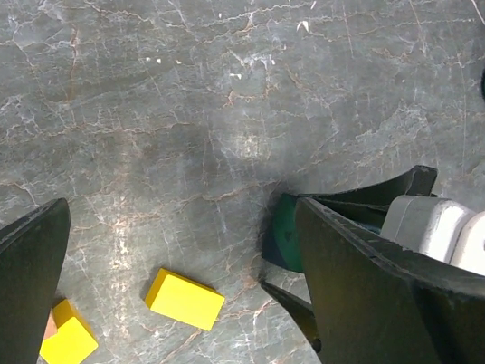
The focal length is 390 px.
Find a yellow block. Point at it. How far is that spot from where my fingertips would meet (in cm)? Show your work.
Where the fingertips would meet: pixel (181, 207), depth ≈ 14.9 cm
Yellow block: pixel (178, 298), depth ≈ 25.4 cm
Ahead = object depth − fingertip depth = 25.4 − 14.9 = 10.5 cm
Right of the fingertips ≈ -0.3 cm
Down from the fingertips ≈ 7.2 cm
Total distance = √(ahead² + right² + down²) = √(10.5² + (-0.3)² + 7.2²) = 12.7 cm
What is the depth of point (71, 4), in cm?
22.1
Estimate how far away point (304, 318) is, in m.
0.241
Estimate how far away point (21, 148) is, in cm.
21.7
